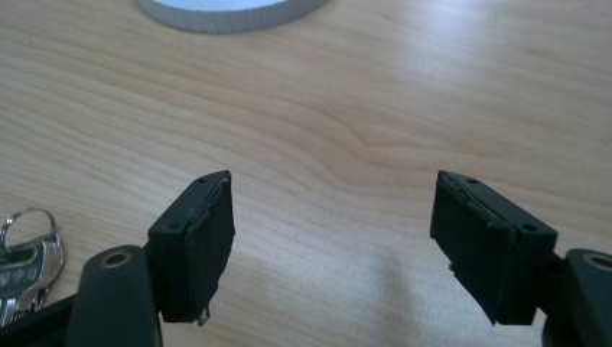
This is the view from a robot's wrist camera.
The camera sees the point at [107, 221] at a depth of 14.0 centimetres.
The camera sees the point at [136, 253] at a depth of 6.6 centimetres.
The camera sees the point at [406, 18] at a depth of 21.4 centimetres.
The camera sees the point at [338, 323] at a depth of 11.8 centimetres.
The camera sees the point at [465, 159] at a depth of 15.4 centimetres.
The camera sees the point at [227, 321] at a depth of 11.9 centimetres.
